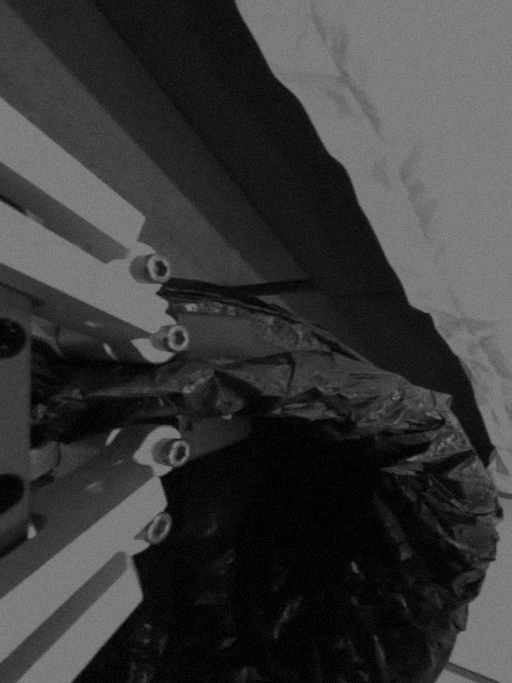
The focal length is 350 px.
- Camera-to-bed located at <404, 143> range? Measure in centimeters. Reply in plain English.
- About 30.2 centimetres.
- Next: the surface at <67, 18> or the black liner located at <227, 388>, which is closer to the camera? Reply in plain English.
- The nearer one is the black liner located at <227, 388>.
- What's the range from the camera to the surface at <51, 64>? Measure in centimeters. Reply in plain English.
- I'd say 49.4 centimetres.
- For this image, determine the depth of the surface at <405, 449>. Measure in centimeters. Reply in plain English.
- Estimated at 15.1 centimetres.
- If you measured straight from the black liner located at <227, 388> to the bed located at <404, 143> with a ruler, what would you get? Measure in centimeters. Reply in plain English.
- Looks like 29.2 centimetres.
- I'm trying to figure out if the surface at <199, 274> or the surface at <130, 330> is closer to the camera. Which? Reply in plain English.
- The surface at <130, 330> is closer.
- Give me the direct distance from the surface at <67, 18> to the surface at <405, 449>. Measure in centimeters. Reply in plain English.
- Roughly 67.8 centimetres.
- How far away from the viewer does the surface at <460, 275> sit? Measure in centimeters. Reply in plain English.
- I'd say 39.3 centimetres.
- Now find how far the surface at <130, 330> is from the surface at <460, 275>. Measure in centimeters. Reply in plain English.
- Roughly 37.3 centimetres.
